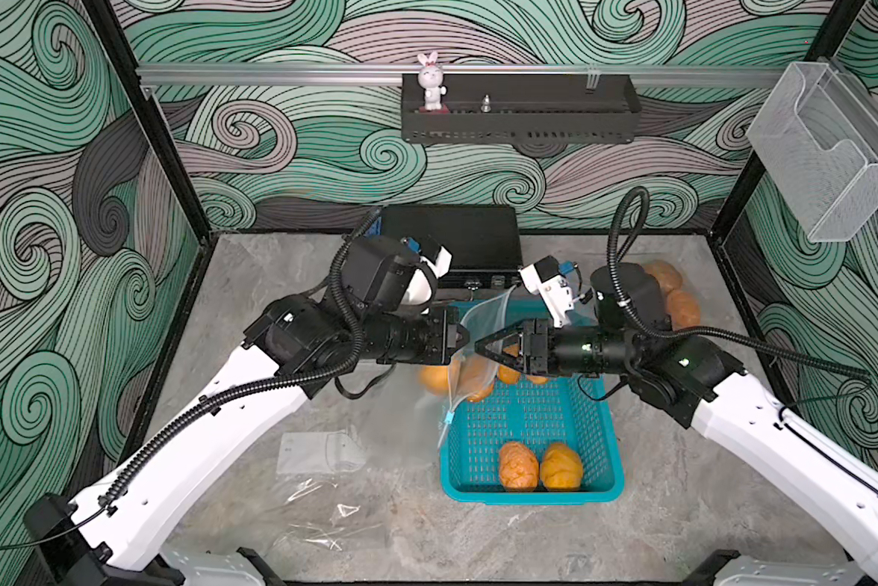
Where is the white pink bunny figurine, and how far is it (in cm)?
(430, 75), 90.5 cm
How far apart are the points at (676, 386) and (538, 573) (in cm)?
43.2
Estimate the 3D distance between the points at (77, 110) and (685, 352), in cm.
93.9
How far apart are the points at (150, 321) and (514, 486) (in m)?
0.756
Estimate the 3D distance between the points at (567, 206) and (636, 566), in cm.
72.6
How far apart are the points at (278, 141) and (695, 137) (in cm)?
84.6
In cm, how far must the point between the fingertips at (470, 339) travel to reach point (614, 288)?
20.6
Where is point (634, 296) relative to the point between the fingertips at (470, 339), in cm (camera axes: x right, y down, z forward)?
15.7, -6.0, -13.8
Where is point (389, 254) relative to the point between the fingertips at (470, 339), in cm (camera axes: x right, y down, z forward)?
-8.6, -10.0, -18.3
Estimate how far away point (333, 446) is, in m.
0.910
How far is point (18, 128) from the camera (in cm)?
72.7
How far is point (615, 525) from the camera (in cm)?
83.3
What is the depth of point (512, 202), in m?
1.228
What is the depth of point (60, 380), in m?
0.816
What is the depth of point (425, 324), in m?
0.597
